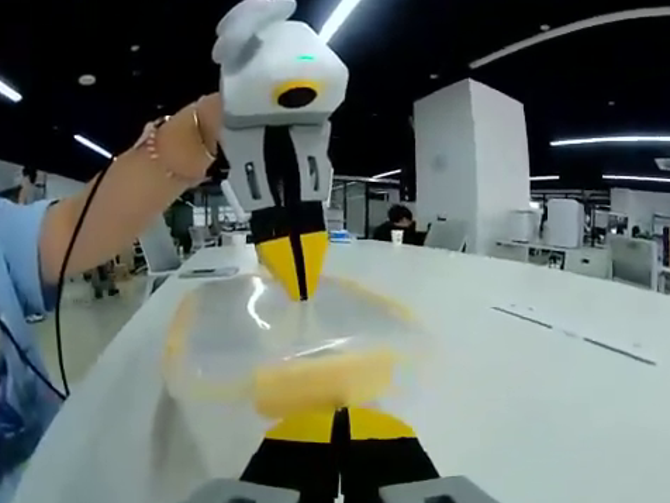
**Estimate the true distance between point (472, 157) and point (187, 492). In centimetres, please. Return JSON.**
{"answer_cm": 320.7}

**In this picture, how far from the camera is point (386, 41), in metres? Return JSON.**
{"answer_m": 2.452}

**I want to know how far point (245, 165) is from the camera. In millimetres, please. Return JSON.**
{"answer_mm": 190}

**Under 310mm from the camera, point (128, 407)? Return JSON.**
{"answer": true}

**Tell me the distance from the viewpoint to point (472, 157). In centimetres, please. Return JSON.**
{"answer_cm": 272.2}

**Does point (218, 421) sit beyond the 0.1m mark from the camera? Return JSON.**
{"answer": true}

